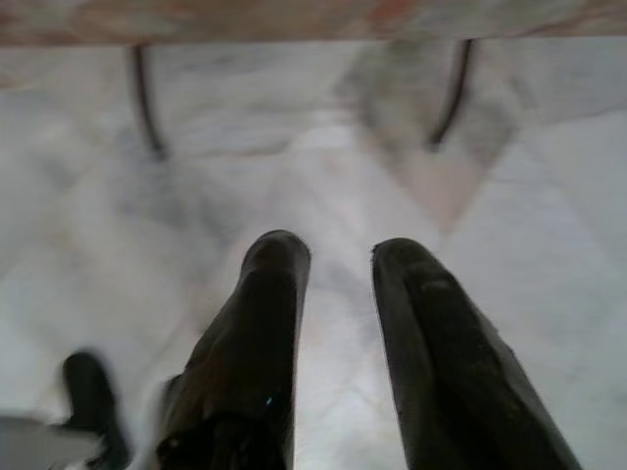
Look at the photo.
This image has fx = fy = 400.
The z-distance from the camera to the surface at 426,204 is 68 centimeters.
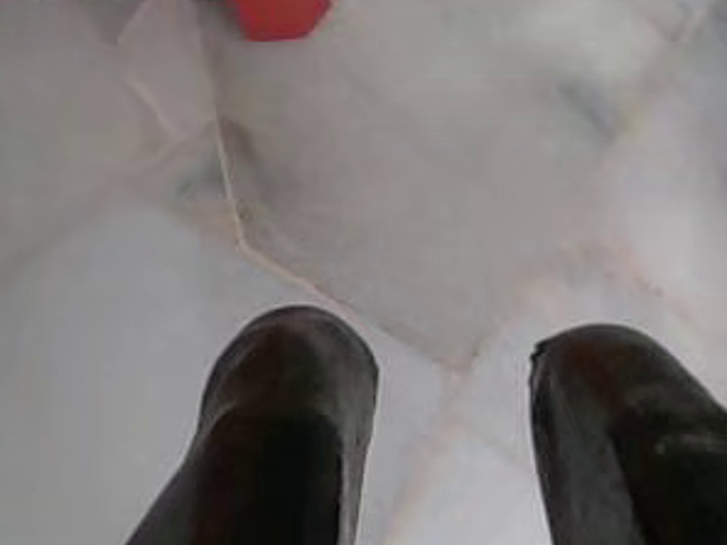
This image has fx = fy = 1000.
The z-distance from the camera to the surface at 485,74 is 68 centimeters.
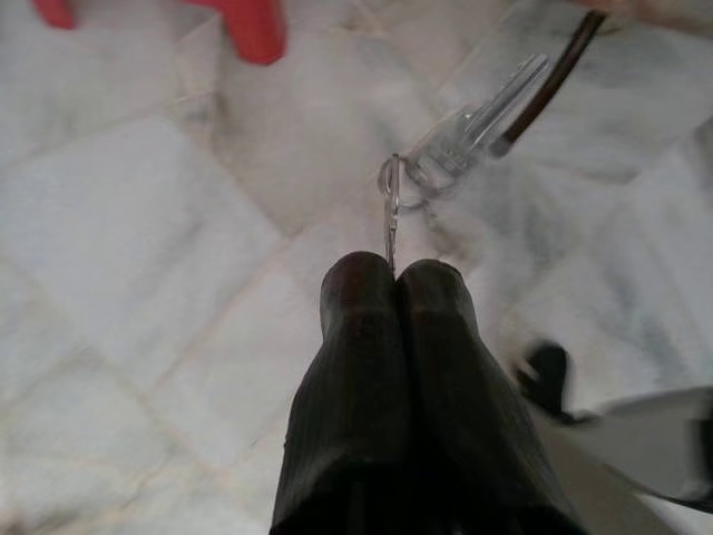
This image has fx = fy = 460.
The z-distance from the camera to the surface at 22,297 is 58 centimeters.
